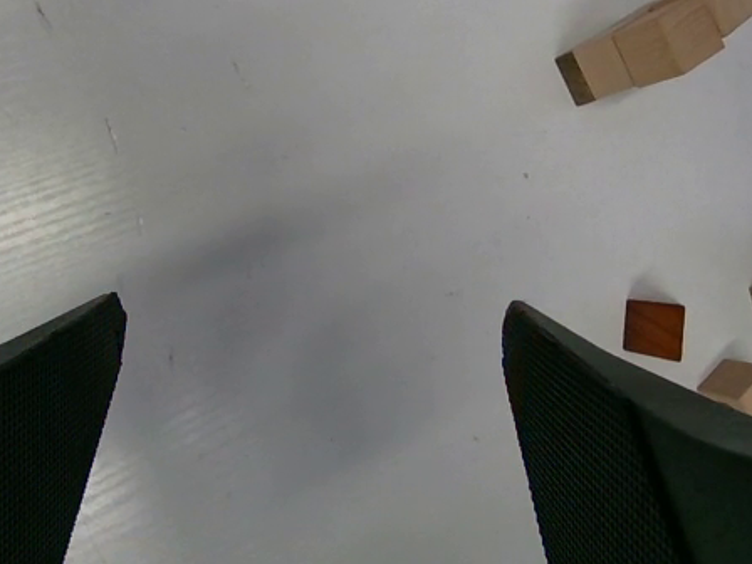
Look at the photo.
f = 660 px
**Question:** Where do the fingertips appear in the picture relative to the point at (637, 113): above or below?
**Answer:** The fingertips appear below the point at (637, 113) in the picture.

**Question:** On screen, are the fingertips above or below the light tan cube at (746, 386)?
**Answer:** The fingertips appear above the light tan cube at (746, 386) in the picture.

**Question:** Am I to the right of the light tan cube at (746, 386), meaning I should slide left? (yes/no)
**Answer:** no

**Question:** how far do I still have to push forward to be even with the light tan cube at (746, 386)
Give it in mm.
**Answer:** 89 millimeters in the pointing direction.

